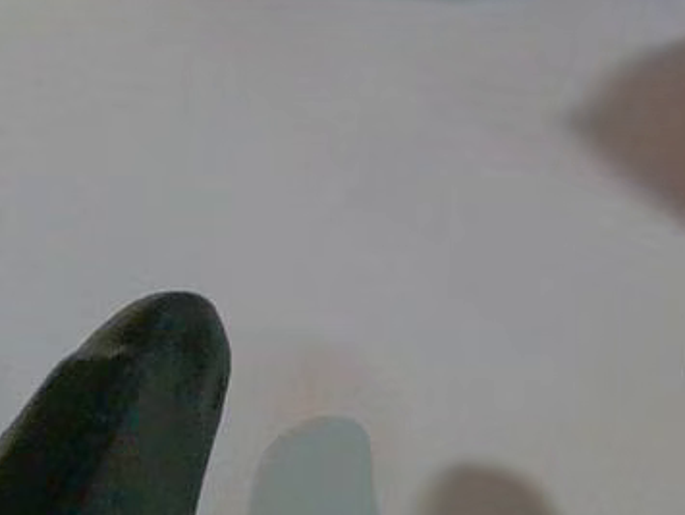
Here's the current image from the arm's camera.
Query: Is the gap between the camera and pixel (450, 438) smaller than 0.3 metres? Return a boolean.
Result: true
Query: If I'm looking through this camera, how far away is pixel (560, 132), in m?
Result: roughly 0.226 metres
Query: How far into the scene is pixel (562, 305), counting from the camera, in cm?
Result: roughly 16.4 centimetres
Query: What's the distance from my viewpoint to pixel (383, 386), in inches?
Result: roughly 5.8 inches
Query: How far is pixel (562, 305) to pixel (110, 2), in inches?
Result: roughly 8.6 inches
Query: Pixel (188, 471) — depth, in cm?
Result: roughly 9.0 centimetres
